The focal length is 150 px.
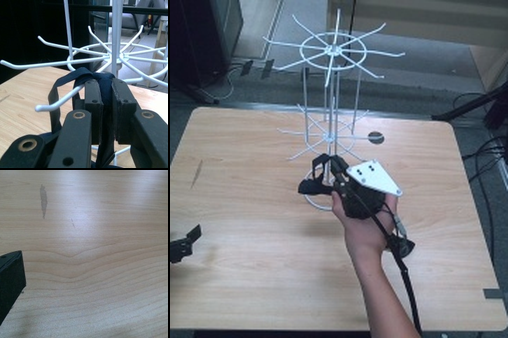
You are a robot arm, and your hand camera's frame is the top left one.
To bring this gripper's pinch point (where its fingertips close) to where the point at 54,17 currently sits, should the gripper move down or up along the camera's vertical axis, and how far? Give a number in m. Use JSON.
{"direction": "up", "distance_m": 0.563}

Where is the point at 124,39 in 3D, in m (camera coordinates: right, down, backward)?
(0.807, -0.888, -2.996)

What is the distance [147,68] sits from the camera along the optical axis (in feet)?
6.316

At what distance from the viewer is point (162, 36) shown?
1.271m

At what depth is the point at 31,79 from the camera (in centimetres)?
52.4

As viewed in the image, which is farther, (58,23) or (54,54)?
(54,54)

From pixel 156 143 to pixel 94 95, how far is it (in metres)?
0.040

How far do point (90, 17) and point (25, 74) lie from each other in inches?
39.79

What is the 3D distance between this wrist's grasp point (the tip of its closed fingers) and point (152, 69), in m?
1.553

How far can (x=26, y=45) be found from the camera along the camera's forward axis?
1.347 m

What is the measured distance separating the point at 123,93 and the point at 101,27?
173.1 centimetres

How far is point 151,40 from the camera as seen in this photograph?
9.554 ft

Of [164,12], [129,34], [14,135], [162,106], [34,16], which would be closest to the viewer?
[14,135]

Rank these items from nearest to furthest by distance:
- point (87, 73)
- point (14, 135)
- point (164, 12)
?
point (87, 73), point (14, 135), point (164, 12)

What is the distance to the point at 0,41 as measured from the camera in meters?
1.143

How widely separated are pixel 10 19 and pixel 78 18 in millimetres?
523

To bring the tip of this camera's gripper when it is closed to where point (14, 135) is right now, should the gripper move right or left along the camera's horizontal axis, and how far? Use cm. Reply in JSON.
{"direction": "left", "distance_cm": 16.1}

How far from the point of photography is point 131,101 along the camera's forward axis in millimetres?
76

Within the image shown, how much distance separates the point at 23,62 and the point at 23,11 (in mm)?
409

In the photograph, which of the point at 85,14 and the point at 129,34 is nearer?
the point at 85,14

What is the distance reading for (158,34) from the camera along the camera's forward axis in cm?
126.8

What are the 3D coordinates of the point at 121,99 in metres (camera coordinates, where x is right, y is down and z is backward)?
(0.019, 0.008, -0.078)

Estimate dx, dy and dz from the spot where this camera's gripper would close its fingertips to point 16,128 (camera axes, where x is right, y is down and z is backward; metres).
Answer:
(-0.164, 0.092, -0.233)

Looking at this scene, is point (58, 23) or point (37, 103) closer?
point (37, 103)

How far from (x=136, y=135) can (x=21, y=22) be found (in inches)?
54.68

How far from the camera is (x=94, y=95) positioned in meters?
0.084

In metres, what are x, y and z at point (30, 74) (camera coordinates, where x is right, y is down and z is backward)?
(-0.190, -0.034, -0.553)
